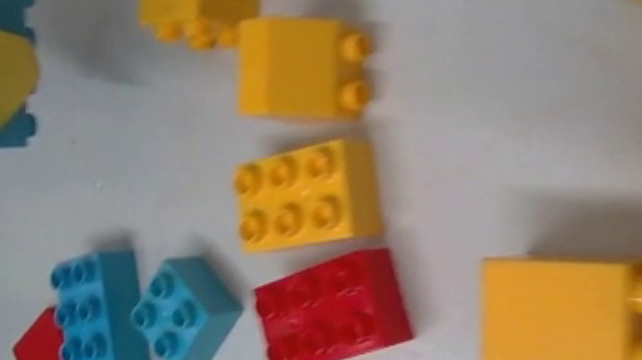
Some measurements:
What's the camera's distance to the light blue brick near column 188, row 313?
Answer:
26.3 centimetres
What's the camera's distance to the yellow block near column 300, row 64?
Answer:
23.1 centimetres
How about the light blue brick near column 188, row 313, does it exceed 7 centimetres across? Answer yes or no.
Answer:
no
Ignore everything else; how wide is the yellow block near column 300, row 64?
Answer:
4.1 centimetres
